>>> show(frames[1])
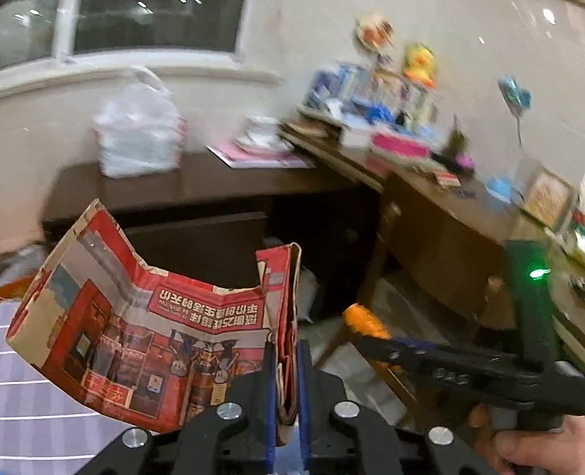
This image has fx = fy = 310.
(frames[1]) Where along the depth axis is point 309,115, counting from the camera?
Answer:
110.9 centimeters
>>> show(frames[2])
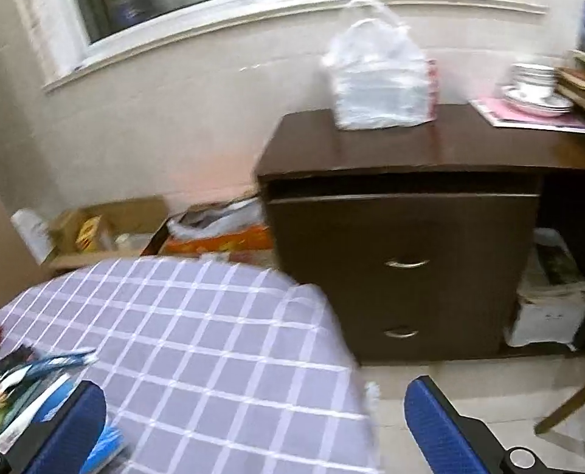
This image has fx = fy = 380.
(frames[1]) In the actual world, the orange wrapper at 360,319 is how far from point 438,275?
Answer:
39.2 centimeters
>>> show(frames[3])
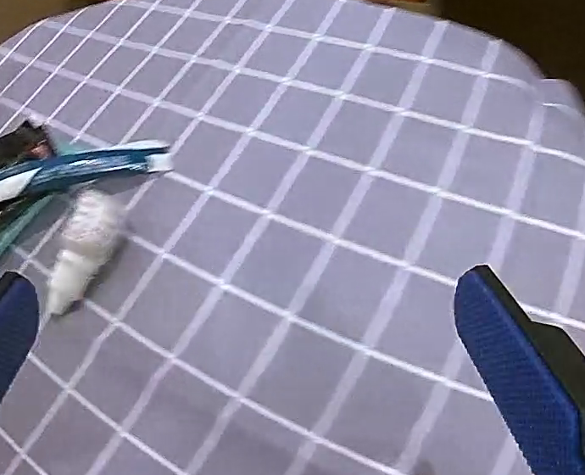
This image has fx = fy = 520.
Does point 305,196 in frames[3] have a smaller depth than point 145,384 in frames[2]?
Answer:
Yes
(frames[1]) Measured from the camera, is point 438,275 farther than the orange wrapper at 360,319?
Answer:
Yes
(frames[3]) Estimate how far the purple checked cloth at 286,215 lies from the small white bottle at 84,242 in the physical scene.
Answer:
9.2 centimeters
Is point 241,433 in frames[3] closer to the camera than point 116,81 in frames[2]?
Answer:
Yes
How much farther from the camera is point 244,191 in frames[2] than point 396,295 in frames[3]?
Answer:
104.0 centimeters
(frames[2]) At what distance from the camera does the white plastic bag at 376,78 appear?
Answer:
76.3 centimeters
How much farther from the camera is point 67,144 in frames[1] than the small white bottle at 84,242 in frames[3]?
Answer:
54.2 centimeters
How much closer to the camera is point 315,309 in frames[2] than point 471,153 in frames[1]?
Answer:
84.5 centimeters
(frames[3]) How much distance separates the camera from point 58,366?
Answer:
21.5 centimeters
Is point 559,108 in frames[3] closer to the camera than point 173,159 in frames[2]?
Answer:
Yes
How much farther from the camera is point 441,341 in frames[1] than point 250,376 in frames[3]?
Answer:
53.5 centimeters
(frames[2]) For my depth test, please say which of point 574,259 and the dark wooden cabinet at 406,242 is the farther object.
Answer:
Point 574,259
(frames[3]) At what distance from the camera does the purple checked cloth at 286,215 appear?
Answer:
23.4 centimeters
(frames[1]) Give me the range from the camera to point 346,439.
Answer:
6.4 centimeters
